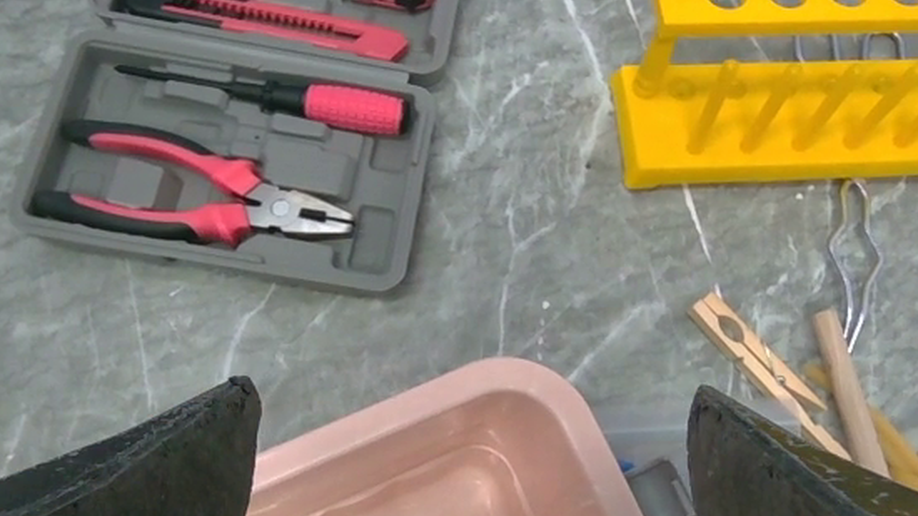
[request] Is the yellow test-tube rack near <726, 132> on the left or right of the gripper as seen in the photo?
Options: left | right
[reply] right
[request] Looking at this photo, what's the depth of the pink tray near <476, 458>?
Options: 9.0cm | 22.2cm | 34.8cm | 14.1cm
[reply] 34.8cm
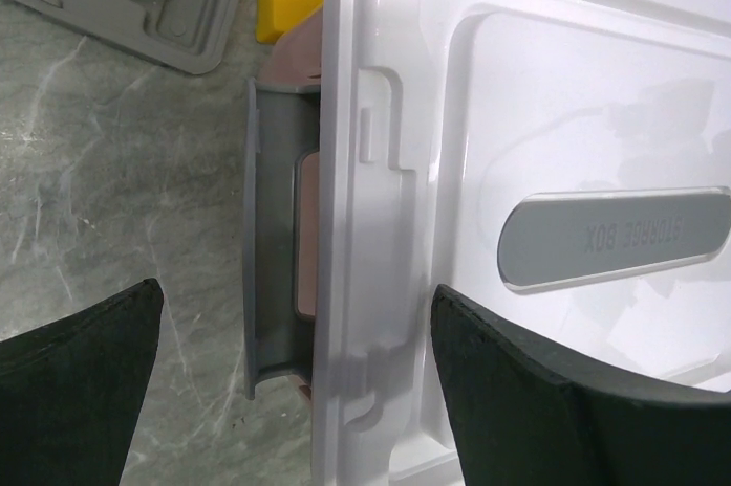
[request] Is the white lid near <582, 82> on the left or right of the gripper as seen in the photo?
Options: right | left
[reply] right
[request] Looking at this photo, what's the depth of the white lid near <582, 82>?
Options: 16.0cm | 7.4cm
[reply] 16.0cm
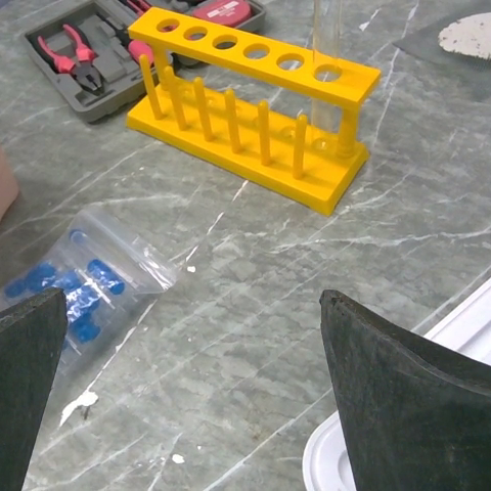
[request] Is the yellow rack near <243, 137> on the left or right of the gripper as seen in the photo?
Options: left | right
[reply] right
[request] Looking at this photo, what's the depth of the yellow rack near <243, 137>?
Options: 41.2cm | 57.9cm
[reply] 41.2cm
